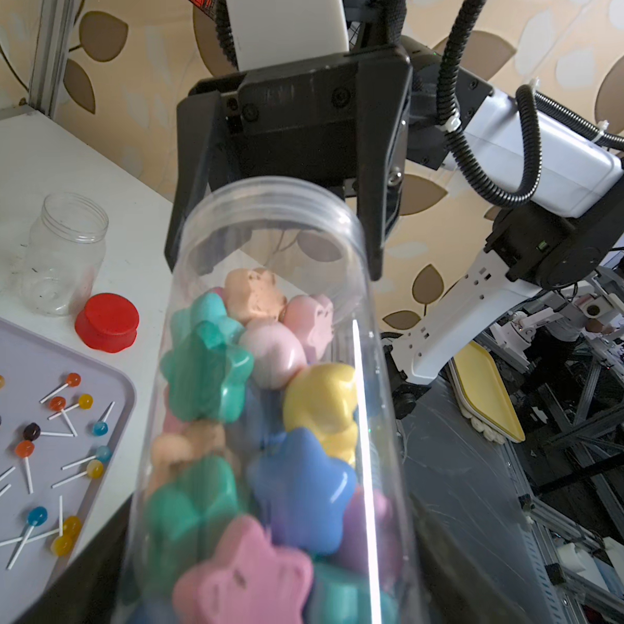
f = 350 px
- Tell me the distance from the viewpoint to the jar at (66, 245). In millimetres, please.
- About 360mm.
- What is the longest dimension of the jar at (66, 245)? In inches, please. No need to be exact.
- About 5in.
